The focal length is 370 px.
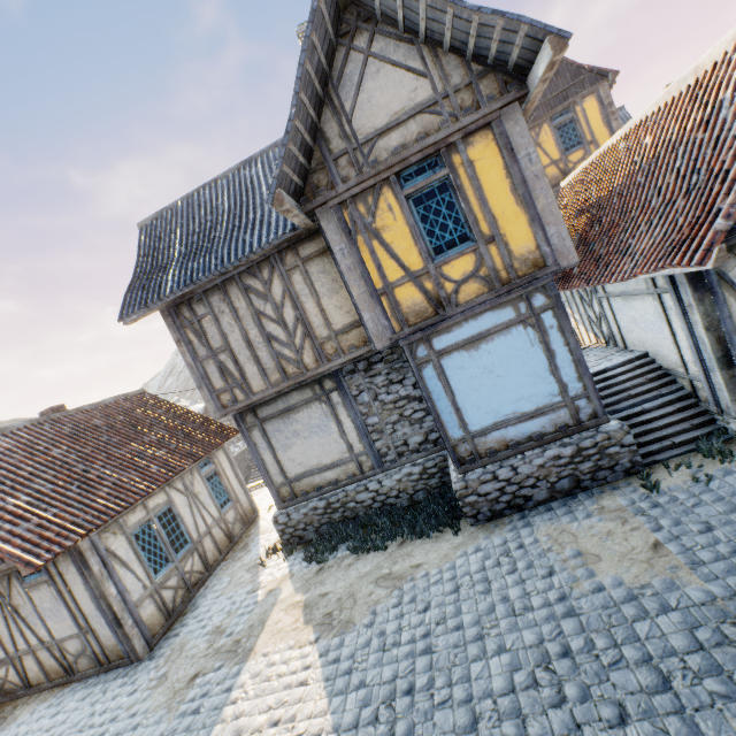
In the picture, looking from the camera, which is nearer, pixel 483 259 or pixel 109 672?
pixel 483 259

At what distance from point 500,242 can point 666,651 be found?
6096mm

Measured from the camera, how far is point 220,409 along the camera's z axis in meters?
9.09

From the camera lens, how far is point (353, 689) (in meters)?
5.09

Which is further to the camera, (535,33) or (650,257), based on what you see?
(650,257)

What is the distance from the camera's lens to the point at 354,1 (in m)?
6.36

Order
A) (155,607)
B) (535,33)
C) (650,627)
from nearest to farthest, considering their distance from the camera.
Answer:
(650,627)
(535,33)
(155,607)

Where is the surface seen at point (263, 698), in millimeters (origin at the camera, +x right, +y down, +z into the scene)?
(-1581, 5022, 5590)

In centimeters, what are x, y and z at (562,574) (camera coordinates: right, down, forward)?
(286, 303, 540)

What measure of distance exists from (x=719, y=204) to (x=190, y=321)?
10001 mm

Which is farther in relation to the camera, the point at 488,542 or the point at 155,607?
the point at 155,607

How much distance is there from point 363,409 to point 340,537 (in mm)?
3108

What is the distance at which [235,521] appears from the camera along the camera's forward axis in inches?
479

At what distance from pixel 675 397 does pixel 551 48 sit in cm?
659

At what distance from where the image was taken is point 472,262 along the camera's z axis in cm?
694

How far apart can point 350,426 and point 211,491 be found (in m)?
5.62

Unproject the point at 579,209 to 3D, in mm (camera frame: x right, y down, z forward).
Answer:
(6236, -4673, 10875)

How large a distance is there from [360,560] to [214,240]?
8.17 meters

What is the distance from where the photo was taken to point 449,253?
6.97 metres

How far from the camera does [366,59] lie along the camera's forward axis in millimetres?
6570

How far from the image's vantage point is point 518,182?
658cm

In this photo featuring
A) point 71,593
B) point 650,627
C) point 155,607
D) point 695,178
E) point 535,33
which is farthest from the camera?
point 155,607

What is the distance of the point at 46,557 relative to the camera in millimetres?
6934
